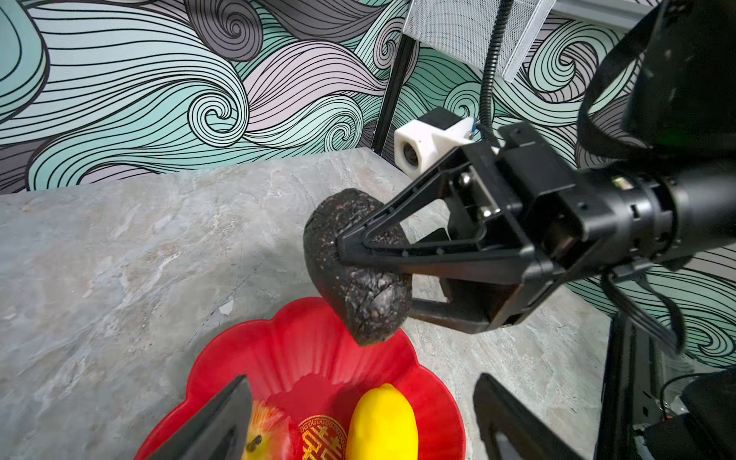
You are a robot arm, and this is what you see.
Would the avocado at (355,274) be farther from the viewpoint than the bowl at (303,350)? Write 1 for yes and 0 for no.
0
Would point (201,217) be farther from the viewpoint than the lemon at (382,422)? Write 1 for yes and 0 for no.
1
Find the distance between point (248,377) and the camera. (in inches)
About 9.8 in.
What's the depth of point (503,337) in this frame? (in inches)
About 15.7 in.
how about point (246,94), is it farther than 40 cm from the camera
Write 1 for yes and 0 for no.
1
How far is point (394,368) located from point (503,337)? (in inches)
About 8.4 in.
